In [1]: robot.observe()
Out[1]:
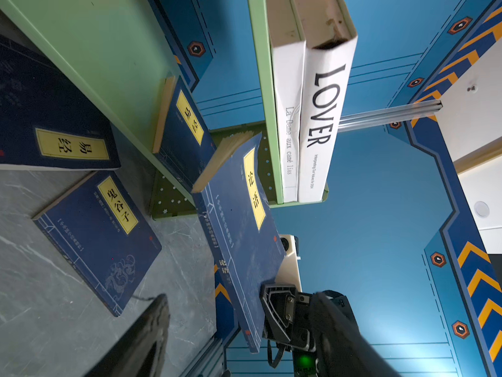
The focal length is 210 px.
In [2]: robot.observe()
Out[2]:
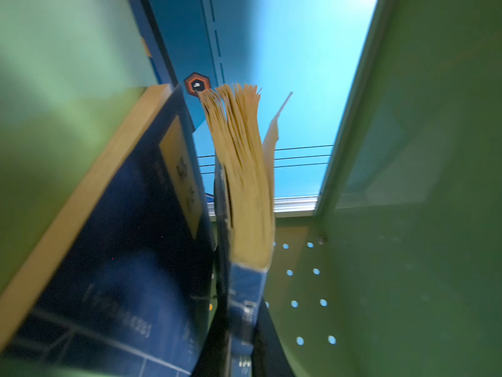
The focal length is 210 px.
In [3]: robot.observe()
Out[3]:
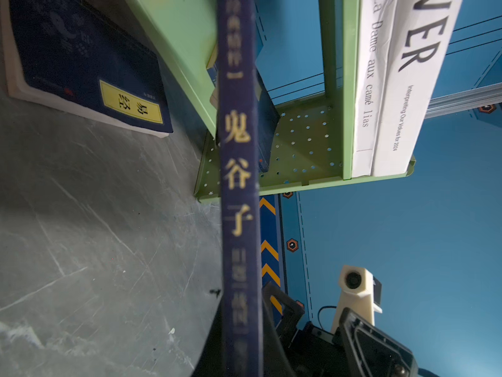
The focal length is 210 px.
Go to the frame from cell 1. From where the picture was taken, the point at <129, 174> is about 38.5 centimeters away.
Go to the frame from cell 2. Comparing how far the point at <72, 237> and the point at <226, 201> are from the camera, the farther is the point at <226, 201>.
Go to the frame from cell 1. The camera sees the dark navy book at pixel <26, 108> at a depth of 21.9 centimeters.
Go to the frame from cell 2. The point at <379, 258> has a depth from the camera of 15.8 centimeters.
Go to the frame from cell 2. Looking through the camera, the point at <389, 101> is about 13.3 centimeters away.
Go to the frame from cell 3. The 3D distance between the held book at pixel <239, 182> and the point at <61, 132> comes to 24.6 centimeters.
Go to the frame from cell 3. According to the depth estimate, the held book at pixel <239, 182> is 5.3 centimeters from the camera.
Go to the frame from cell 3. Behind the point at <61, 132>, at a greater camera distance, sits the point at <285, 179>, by 16.5 centimeters.
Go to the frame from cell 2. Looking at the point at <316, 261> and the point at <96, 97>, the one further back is the point at <316, 261>.
